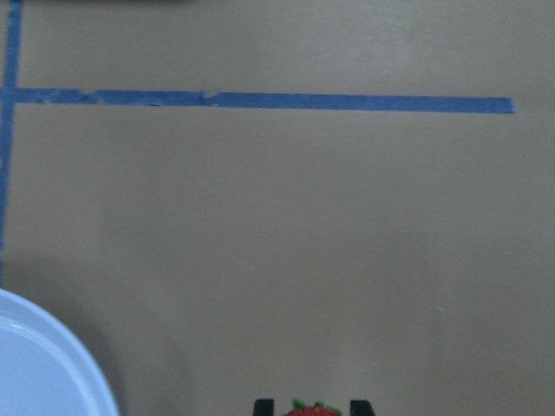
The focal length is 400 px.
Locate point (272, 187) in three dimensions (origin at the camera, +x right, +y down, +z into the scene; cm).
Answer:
(-0.4, -1.2, 24.9)

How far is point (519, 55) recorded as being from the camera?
0.250 metres

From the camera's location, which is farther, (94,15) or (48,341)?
(94,15)

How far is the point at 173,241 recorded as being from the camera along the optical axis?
0.249m

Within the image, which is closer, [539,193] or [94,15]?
[539,193]

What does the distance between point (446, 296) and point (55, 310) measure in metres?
0.237

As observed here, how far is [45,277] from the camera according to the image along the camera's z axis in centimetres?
25.0

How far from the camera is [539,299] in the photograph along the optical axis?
0.236 meters

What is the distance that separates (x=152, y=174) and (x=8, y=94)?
11.2 cm

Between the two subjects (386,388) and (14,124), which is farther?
(14,124)

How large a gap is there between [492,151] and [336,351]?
15.4 cm

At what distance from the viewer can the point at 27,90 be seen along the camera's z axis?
0.860 ft

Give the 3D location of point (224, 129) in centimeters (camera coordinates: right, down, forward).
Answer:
(-3.4, -4.9, 25.4)

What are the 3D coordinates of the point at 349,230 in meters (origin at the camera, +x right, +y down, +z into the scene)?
(0.043, 0.015, 0.244)

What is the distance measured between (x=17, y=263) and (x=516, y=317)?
306 millimetres

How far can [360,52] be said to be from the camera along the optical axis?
0.254 metres

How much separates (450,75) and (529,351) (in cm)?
17.2

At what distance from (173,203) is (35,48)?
14.1cm

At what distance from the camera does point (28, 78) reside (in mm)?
263

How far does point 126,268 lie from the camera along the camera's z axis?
0.816ft

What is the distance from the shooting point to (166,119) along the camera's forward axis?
0.842 feet
